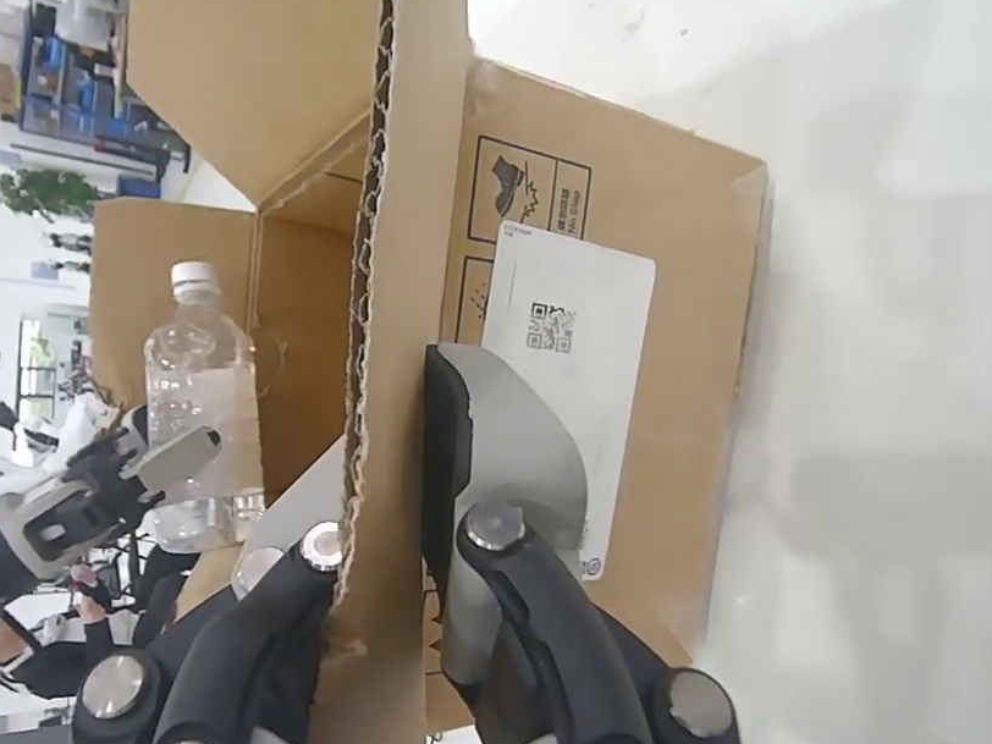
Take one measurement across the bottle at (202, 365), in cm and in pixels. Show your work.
Physical size ≈ 17.7 cm
Endpoints: (200, 261), (206, 548)
Size in the image = √((206 − 200)² + (548 − 261)²) = 287 px
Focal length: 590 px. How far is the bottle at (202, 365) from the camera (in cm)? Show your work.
Depth = focal length × physical size ÷ size in the image = 590 × 17.7 ÷ 287 = 36.4 cm
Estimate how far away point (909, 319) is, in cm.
20.0
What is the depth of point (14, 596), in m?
0.312
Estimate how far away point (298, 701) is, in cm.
8.1
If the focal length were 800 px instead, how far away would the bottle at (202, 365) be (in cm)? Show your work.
Depth = focal length × physical size ÷ size in the image = 800 × 17.7 ÷ 287 = 49.3 cm
